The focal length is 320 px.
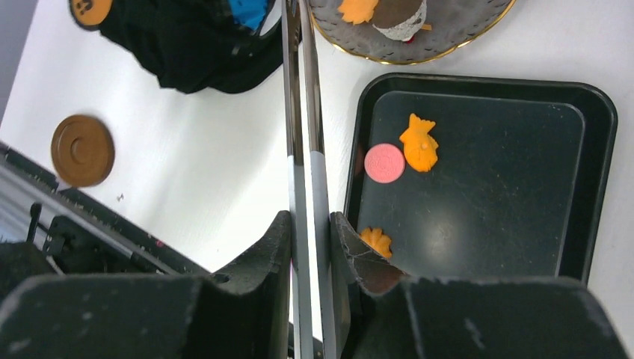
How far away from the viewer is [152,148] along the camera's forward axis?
45.5 cm

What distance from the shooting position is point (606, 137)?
0.296m

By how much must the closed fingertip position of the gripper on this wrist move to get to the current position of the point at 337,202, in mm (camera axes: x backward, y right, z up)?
(-239, 28, -9)

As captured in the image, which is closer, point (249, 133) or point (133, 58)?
point (249, 133)

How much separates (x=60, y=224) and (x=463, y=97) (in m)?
0.593

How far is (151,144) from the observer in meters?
0.455

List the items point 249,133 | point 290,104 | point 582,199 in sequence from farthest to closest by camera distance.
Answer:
1. point 249,133
2. point 582,199
3. point 290,104

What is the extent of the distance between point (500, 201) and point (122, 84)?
517mm

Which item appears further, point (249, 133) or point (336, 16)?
point (249, 133)

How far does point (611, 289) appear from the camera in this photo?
0.319 meters

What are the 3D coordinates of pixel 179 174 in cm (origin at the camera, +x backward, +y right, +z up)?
(-44.5, -18.7, 0.8)

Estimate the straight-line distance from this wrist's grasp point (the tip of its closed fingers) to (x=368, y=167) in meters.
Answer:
0.233

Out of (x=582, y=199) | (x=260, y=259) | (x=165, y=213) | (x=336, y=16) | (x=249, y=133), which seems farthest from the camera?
(x=165, y=213)

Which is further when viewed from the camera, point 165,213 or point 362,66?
point 165,213

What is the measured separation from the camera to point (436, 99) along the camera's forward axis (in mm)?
355

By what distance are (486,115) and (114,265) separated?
0.526 m

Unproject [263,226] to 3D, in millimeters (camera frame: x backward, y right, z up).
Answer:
(-415, -66, -59)

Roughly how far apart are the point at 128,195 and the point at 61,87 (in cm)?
20.5

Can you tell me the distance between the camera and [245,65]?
38.6cm

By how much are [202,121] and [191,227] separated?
0.145 m

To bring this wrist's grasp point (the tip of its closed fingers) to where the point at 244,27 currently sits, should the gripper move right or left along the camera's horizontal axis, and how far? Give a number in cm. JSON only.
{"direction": "left", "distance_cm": 7.5}

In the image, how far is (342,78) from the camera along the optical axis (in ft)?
1.255

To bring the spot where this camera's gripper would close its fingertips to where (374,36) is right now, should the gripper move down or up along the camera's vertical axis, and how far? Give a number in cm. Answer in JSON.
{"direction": "up", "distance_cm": 17.6}

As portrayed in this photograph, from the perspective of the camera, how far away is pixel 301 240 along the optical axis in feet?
0.424

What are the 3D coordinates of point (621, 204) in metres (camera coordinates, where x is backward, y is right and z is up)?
(-0.315, 0.301, -0.024)

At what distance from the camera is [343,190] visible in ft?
1.268

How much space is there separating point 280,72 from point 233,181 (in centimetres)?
15.2
